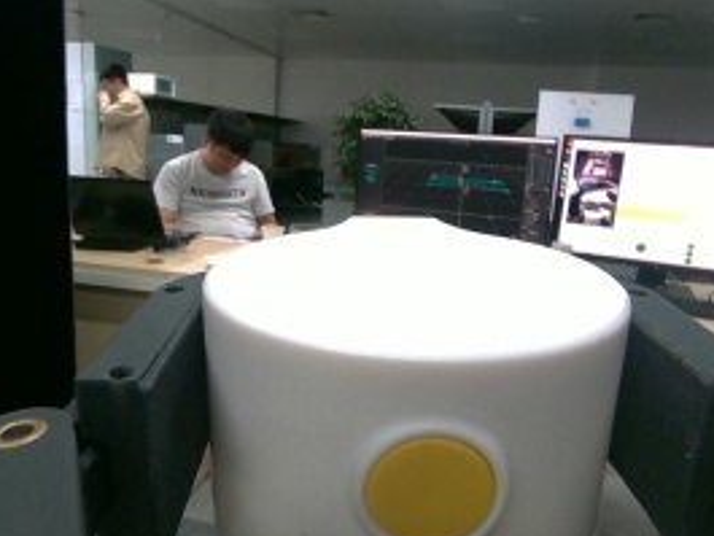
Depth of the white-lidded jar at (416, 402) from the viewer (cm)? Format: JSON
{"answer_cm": 6.6}
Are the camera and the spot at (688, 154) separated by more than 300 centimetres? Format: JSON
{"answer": false}
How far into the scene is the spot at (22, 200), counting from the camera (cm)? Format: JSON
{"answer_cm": 119.4}
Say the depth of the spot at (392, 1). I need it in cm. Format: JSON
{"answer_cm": 482.6}
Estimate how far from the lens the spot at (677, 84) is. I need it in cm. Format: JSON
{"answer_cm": 516.9}
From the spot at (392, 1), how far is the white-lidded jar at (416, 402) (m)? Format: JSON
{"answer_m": 5.256}
